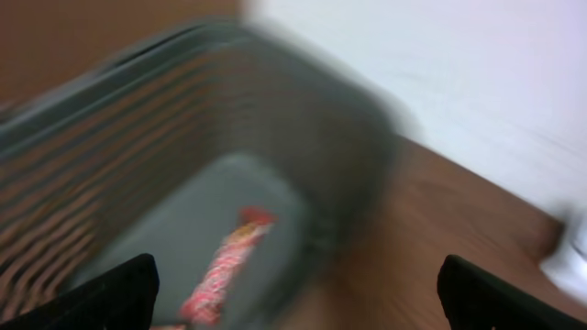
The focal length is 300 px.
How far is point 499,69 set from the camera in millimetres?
468

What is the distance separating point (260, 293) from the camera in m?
0.427

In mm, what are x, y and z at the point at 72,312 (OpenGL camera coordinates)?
(-47, -31, -62)

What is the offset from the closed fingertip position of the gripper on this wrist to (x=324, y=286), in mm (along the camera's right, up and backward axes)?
(46, -159, -377)

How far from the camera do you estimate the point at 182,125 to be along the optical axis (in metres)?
0.421

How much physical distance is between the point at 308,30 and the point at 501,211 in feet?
1.755

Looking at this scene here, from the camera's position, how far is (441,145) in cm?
62.1

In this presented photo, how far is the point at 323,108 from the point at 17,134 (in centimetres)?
30.4

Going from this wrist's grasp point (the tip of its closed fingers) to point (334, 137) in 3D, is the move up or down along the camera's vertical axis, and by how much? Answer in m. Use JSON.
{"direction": "up", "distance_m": 0.068}

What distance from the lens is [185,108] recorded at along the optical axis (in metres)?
0.411

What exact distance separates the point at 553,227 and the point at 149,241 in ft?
2.403

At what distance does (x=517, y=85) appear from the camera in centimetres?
46.7

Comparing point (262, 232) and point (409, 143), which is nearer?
point (262, 232)

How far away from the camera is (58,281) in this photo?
0.392 m

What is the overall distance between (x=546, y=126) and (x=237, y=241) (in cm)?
52.9

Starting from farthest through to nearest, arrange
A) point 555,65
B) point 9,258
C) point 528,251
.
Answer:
point 528,251 → point 555,65 → point 9,258

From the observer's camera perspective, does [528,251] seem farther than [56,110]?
Yes

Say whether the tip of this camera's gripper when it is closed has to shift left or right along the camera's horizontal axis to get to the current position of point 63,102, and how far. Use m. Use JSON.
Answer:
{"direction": "left", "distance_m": 0.222}

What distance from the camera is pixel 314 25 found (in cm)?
61.5

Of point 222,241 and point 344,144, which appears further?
point 222,241

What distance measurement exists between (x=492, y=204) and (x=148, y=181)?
0.627 metres

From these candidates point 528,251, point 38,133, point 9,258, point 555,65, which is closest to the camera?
point 38,133

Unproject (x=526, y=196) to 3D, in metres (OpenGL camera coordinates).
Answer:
(0.455, -0.062, -0.583)

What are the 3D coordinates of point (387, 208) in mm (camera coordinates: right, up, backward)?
(172, -81, -560)

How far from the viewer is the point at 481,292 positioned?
0.074m

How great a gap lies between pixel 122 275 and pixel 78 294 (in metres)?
0.012

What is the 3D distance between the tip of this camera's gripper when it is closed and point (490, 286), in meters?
0.054
